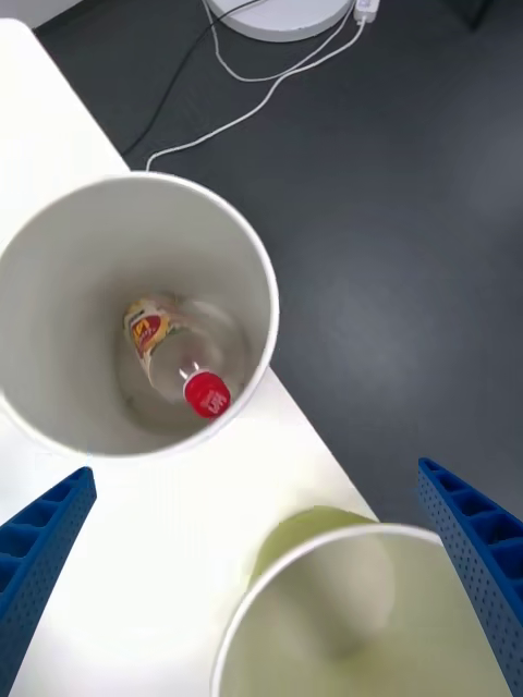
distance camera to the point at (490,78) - 1.42m
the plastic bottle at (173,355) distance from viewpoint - 0.37m
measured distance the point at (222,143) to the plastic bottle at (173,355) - 1.21m
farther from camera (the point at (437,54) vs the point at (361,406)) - the point at (437,54)
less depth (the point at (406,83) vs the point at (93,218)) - the point at (93,218)
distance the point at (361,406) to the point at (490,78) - 1.20m
